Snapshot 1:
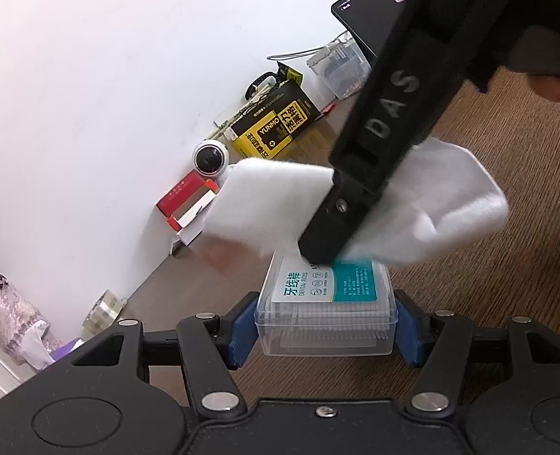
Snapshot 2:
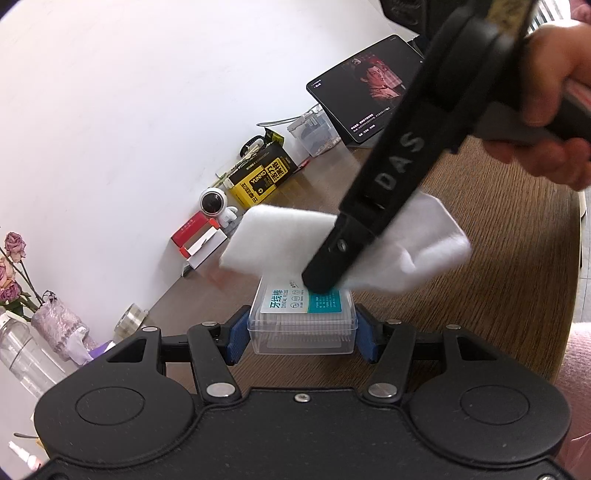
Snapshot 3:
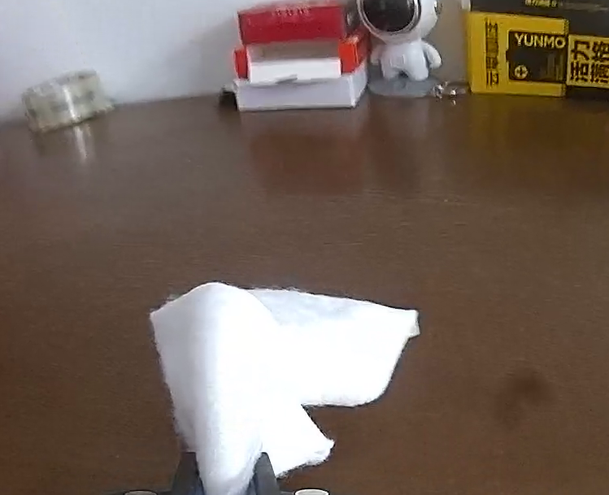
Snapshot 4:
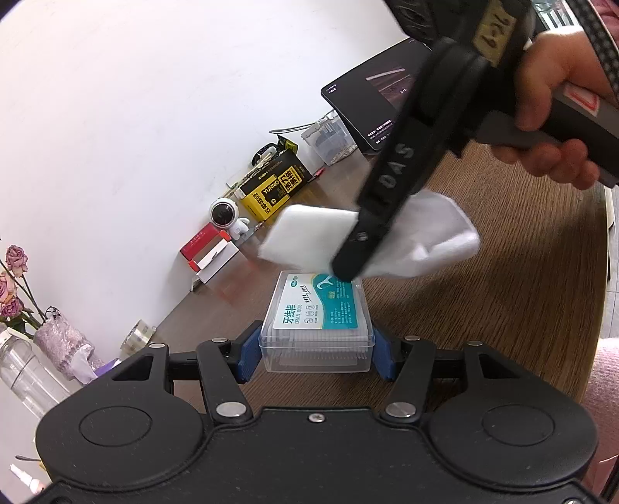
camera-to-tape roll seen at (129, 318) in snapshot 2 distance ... 56.7 centimeters
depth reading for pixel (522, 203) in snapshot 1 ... 14.3 centimeters
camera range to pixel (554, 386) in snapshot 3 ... 20.4 centimeters
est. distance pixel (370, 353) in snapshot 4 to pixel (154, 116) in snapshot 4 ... 80.9 centimeters
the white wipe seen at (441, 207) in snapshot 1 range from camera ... 11.6 centimeters
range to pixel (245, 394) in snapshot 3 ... 12.7 centimeters
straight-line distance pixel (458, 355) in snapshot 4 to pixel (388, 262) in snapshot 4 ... 6.6 centimeters
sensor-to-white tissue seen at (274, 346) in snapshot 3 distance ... 14.1 centimeters
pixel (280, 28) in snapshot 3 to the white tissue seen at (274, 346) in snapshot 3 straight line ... 46.8 centimeters
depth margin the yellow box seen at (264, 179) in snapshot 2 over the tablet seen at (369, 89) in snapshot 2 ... 23.4 centimeters
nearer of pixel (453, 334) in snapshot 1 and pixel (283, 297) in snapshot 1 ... Pixel (453, 334) in snapshot 1
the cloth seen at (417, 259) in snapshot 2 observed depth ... 11.8 centimeters
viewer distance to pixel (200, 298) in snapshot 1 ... 37.1 centimeters
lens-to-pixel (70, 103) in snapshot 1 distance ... 63.9 centimeters
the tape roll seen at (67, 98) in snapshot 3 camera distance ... 63.9 centimeters
